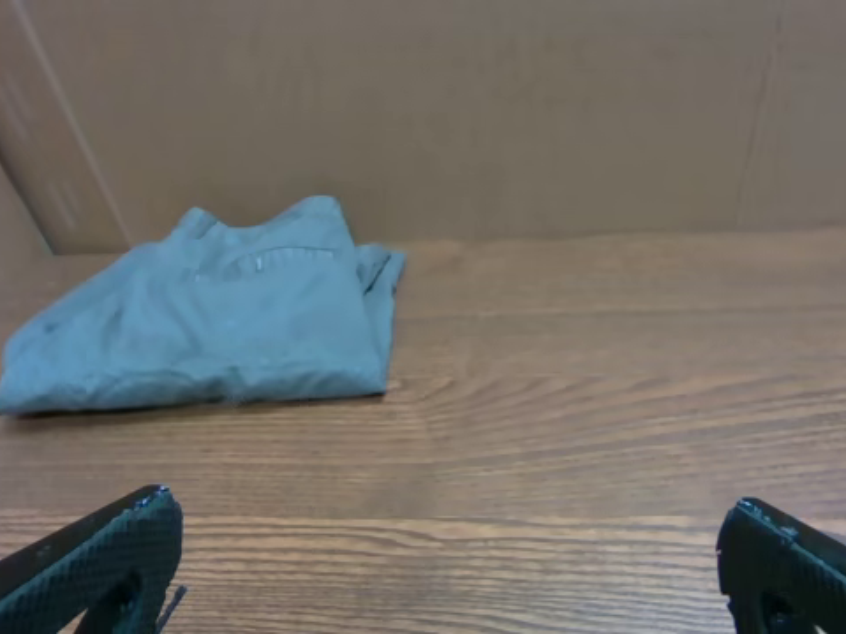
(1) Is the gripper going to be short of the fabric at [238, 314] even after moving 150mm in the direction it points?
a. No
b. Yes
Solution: b. Yes
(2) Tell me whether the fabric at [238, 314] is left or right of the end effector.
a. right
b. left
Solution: b. left
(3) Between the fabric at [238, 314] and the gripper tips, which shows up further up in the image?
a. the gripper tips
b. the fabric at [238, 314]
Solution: b. the fabric at [238, 314]
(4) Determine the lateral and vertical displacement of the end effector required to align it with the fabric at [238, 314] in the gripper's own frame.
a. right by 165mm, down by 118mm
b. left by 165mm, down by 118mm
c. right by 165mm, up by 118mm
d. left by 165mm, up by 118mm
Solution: b. left by 165mm, down by 118mm
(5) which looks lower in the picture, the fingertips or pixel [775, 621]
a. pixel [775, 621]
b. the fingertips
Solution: a. pixel [775, 621]
